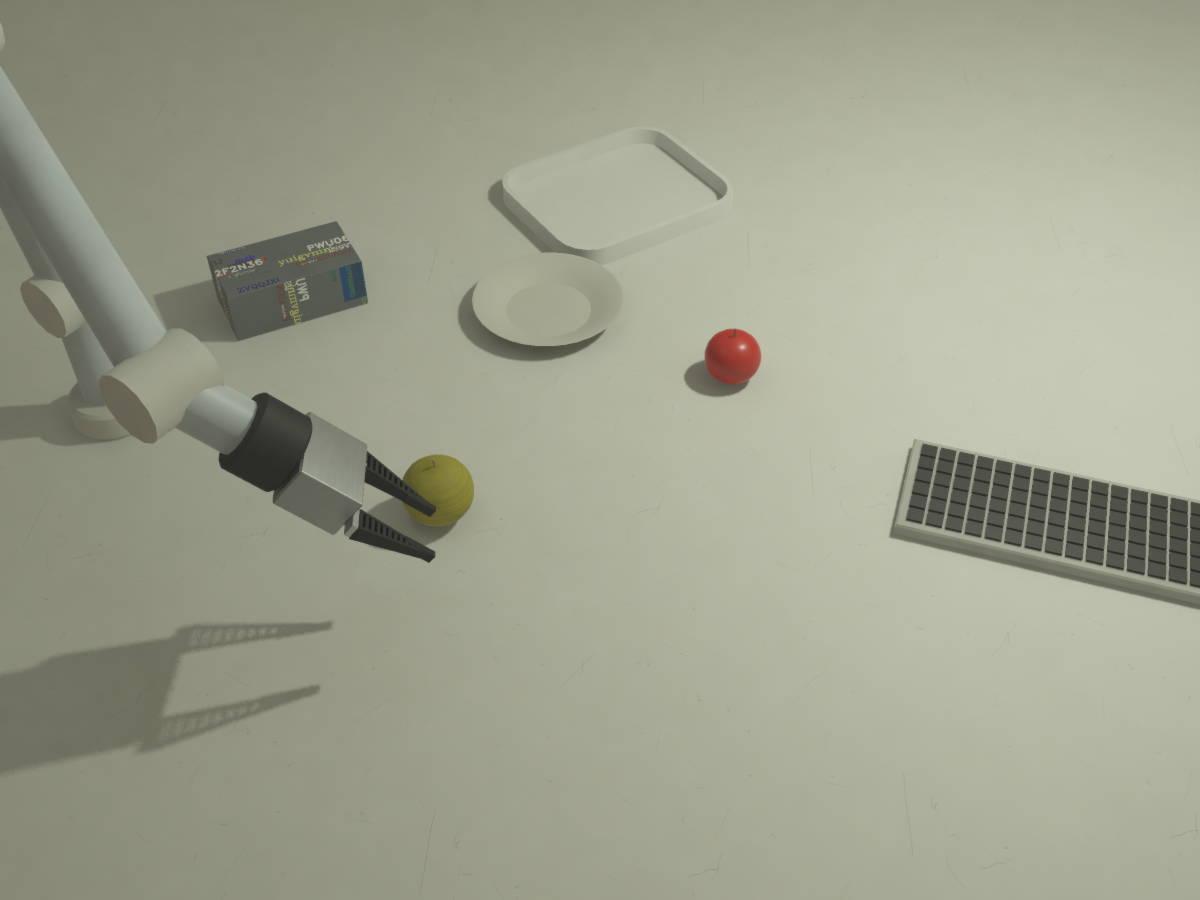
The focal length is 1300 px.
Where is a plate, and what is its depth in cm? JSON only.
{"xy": [548, 299], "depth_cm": 154.9}
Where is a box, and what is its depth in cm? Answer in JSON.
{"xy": [288, 280], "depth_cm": 147.9}
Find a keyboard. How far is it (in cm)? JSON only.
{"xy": [1052, 520], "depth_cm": 127.8}
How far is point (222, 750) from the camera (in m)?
1.112
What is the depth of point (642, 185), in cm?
172.5
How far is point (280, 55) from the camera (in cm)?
198.4
